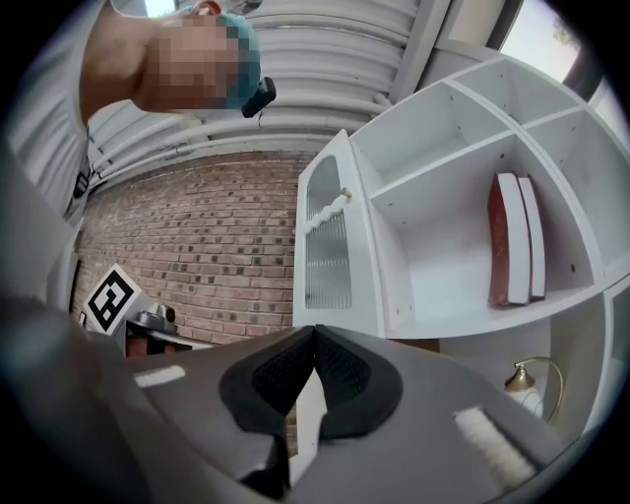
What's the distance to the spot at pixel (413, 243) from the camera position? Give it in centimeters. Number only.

45.1

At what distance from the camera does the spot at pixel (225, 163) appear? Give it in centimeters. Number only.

103.8

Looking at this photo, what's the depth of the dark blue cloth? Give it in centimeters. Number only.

not found

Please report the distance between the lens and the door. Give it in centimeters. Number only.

41.3

